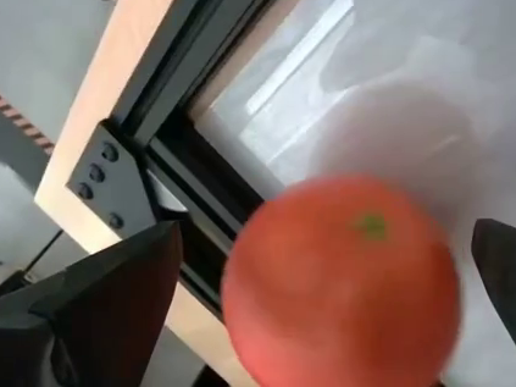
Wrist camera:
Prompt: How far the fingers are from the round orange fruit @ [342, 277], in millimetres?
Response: 15 millimeters.

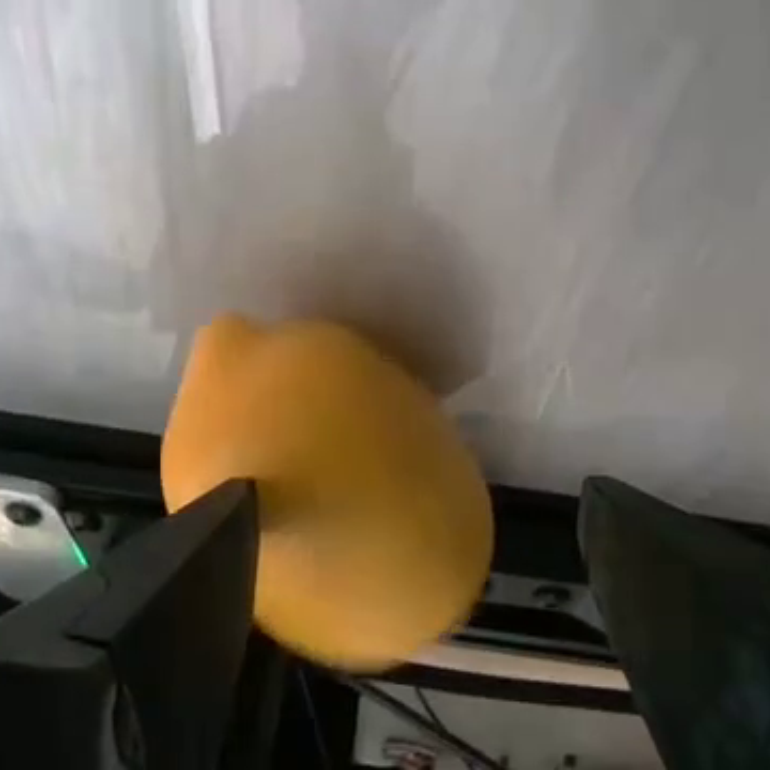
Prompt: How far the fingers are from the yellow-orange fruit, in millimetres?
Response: 15 millimeters.

